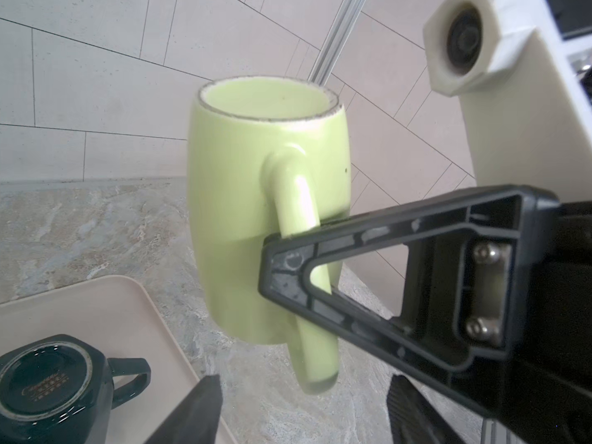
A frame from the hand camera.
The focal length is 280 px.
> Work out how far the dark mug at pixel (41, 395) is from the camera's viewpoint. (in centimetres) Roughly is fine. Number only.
17
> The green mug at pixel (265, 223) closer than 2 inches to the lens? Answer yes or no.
no
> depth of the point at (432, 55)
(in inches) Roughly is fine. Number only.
4
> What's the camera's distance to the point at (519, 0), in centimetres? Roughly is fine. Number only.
9
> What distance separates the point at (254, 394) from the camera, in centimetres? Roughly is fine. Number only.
34
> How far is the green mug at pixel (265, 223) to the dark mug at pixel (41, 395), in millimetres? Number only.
190
